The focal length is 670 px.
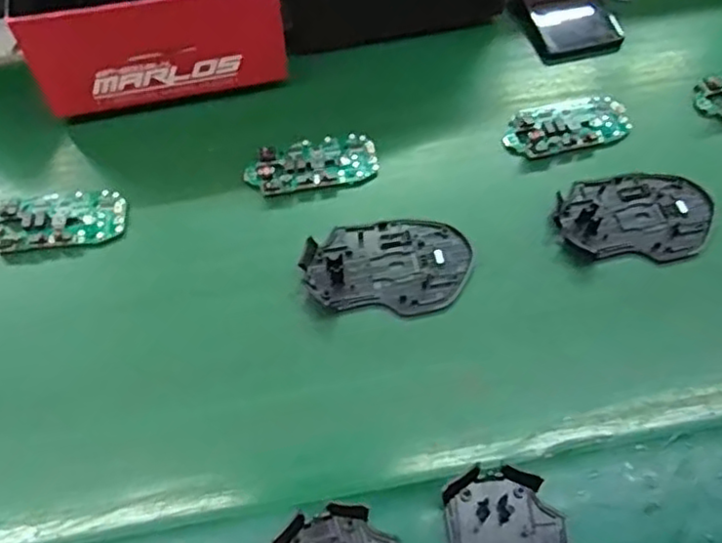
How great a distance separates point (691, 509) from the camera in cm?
38.1

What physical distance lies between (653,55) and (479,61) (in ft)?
0.486

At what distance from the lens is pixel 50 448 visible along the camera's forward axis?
1.440ft

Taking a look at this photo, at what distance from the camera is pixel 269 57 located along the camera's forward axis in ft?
1.713

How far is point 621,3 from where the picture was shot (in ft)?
1.962

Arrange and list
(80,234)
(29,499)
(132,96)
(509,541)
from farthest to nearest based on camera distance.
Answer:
(132,96) > (80,234) > (29,499) > (509,541)

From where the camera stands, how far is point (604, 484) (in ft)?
1.282

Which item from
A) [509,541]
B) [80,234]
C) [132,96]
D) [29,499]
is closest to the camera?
[509,541]

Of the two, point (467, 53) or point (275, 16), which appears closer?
point (275, 16)

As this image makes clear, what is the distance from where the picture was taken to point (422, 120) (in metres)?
0.543

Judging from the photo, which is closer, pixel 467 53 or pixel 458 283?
pixel 458 283

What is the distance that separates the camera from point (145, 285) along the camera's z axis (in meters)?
0.470

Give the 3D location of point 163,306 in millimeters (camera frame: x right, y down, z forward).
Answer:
(-138, 24, 465)

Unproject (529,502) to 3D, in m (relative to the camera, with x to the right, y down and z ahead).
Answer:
(0.095, 0.130, 0.376)

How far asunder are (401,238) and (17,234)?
272 mm

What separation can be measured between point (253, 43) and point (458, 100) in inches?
6.71

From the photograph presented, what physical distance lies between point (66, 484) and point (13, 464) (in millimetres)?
38

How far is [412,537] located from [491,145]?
302 mm

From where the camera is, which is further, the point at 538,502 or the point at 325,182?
the point at 325,182

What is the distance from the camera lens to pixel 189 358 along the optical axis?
455 millimetres

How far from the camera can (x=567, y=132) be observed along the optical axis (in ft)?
1.700

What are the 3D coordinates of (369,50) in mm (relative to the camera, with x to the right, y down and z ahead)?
(7, -191, 578)

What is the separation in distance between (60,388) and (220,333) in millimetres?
113
